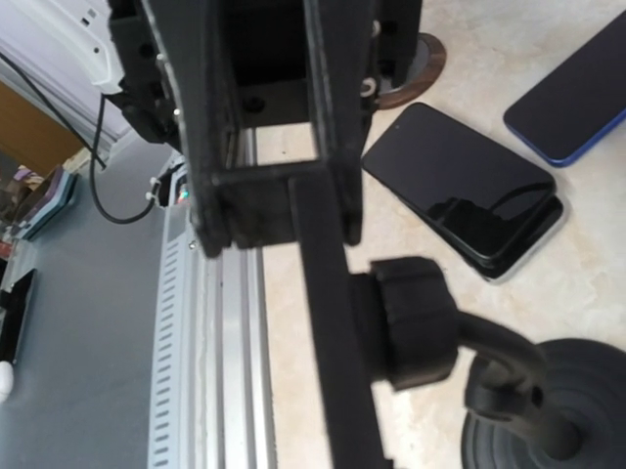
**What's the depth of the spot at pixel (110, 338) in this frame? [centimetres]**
51.4cm

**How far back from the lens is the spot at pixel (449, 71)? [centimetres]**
41.4cm

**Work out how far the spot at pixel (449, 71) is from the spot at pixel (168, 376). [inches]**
14.4in

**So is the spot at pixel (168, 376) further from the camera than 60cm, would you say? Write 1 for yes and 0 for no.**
0

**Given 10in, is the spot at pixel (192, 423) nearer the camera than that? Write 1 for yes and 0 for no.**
0

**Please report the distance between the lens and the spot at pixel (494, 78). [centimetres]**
38.0cm

